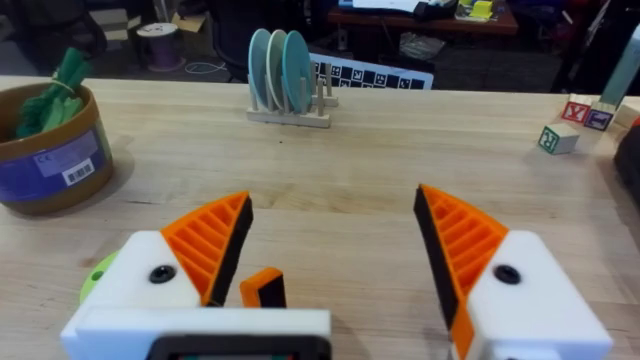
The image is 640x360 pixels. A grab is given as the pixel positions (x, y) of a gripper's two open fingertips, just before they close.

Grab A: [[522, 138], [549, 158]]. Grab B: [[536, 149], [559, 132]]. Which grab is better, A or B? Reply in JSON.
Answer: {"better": "B", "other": "misses"}

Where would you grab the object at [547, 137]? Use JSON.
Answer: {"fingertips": [[531, 135], [582, 152]]}

